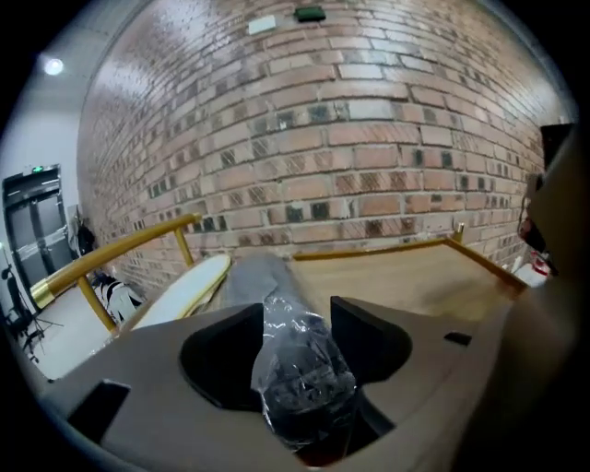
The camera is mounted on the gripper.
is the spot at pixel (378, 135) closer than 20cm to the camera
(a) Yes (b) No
(b)
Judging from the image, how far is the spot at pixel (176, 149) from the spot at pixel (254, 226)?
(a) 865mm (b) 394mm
(b)
